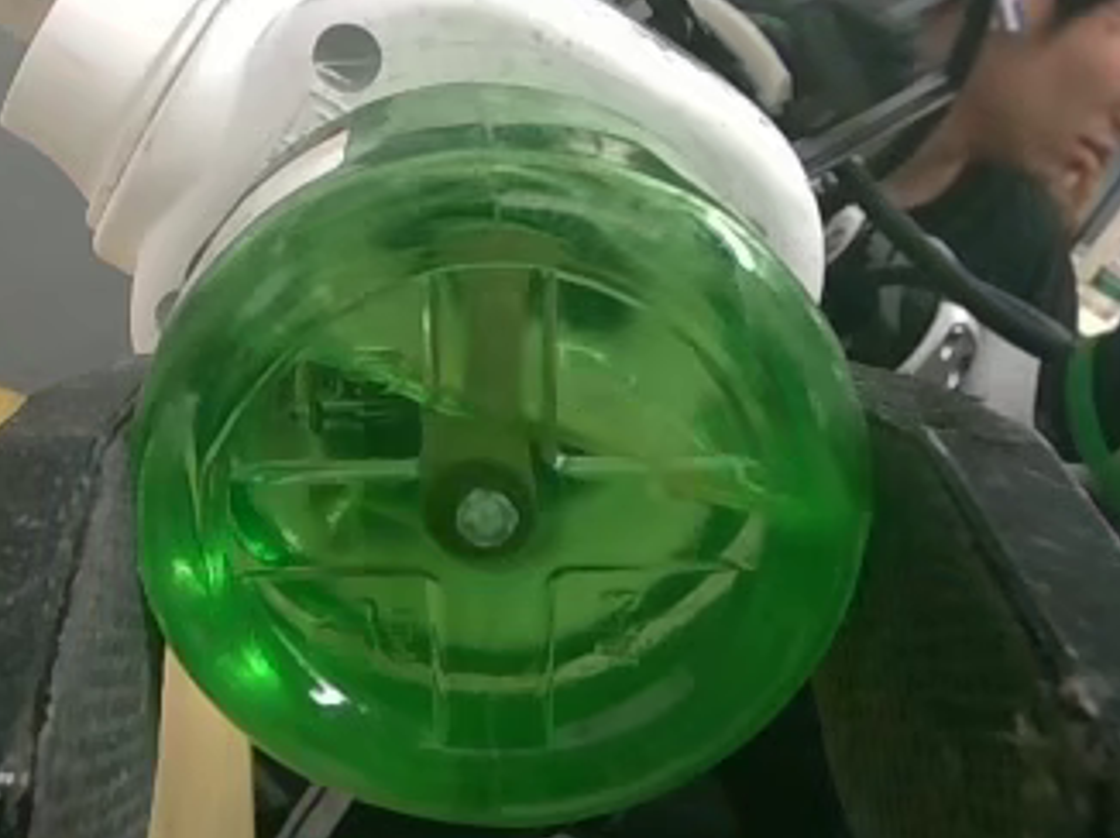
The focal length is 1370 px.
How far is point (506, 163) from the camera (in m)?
0.08
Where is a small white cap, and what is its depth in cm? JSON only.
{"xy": [84, 77], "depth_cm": 12.1}
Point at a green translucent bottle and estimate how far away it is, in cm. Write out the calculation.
Position in the image: (506, 448)
Edge pixels: (232, 247), (767, 715)
Span in pixels = sqrt((767 - 232)^2 + (715 - 247)^2) = 711 px
True span: about 4.2 cm
Distance from the camera = focal length * true span / span in pixels = 1370 * 4.2 / 711 = 8.1 cm
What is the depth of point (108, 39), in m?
0.12
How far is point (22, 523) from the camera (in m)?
0.07
